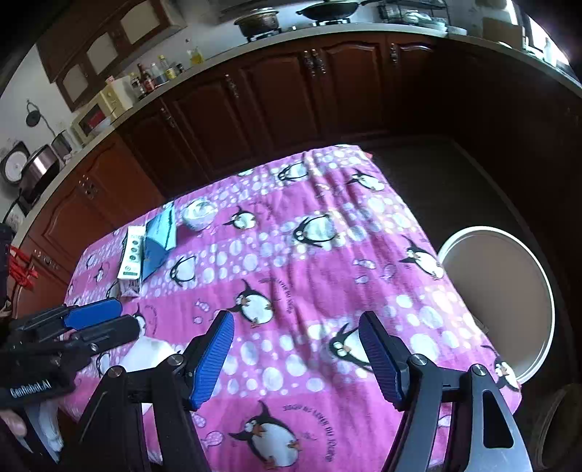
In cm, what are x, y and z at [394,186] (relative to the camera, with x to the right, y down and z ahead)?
(52.2, -36.8, 102.7)

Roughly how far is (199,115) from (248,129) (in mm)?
299

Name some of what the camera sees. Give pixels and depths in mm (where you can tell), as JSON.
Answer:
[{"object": "white crumpled wad", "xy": [198, 216], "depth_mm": 319}, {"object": "white bin", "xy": [546, 291]}, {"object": "pink penguin cloth", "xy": [327, 254], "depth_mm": 242}]

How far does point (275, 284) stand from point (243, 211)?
0.482 ft

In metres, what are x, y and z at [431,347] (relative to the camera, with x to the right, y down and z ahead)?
(0.104, 0.066, 0.135)

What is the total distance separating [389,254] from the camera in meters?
0.21

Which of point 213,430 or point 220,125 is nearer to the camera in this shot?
point 213,430

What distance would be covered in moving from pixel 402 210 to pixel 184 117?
4.071 feet

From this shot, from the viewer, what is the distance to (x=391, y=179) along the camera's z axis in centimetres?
105.8

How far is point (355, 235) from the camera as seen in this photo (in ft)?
0.81

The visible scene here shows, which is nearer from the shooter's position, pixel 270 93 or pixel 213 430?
pixel 213 430

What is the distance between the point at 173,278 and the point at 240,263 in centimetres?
11.4

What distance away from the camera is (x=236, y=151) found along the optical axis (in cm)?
118.6

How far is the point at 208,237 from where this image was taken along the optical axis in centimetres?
32.2

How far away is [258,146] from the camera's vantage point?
3.870 feet

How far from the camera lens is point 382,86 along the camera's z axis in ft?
2.85

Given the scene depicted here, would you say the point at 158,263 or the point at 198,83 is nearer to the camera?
the point at 158,263

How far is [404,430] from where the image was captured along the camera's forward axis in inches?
1.67
